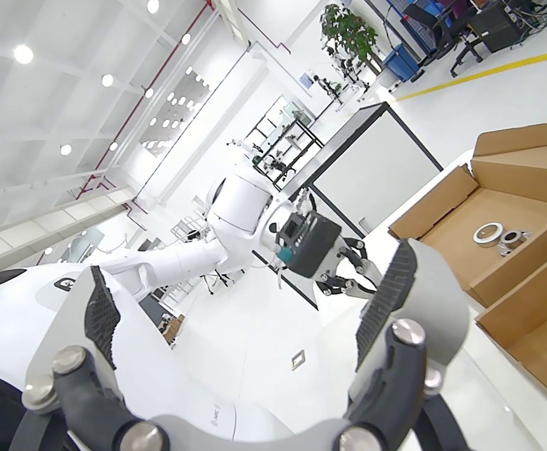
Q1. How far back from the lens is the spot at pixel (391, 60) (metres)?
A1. 4.51 metres.

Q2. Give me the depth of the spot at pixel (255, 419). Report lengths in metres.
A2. Around 0.47 metres.

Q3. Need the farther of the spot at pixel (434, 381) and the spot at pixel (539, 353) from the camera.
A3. The spot at pixel (539, 353).

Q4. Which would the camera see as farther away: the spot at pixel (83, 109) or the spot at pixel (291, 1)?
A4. The spot at pixel (291, 1), it's more distant.

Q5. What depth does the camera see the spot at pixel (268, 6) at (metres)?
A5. About 5.45 metres from the camera.

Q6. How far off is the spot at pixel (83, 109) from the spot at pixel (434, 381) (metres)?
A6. 5.69 metres

